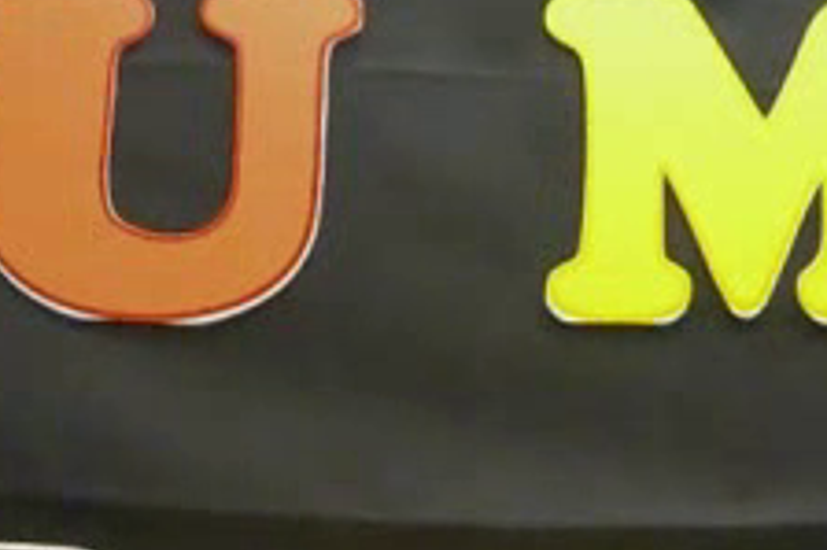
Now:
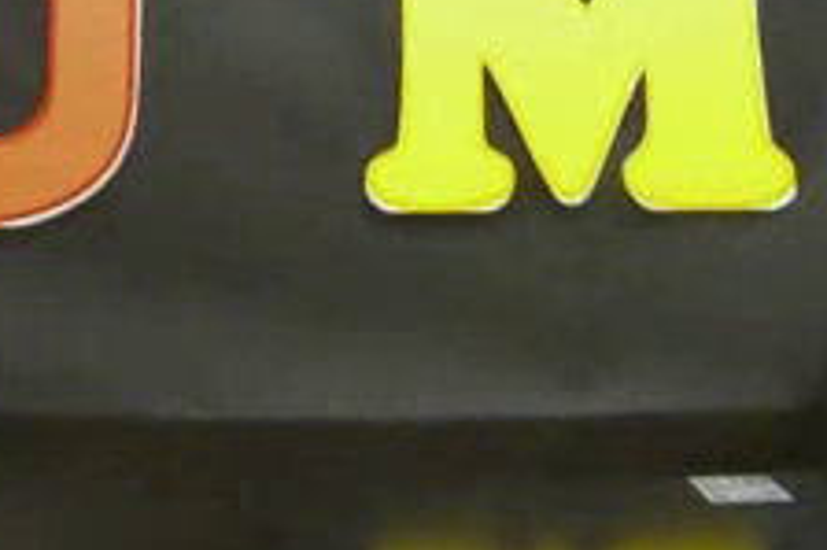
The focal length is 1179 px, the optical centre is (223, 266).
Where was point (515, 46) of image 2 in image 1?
[694, 156]
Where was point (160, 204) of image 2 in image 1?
[340, 306]
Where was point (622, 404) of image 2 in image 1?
[785, 515]
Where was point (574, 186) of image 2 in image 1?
[749, 298]
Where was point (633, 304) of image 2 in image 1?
[801, 416]
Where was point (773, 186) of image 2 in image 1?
out of view
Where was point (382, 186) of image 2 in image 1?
[561, 295]
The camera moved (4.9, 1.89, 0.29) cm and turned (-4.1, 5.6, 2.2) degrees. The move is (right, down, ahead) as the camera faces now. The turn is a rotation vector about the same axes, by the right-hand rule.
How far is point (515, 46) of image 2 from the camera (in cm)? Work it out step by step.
Match in image 1: (694, 156)
Lens distortion: too large to triangulate
Depth by eye ≈ 83.9 cm
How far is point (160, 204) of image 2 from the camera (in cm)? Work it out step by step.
Match in image 1: (340, 306)
Lens distortion: too large to triangulate
Depth by eye ≈ 84.8 cm
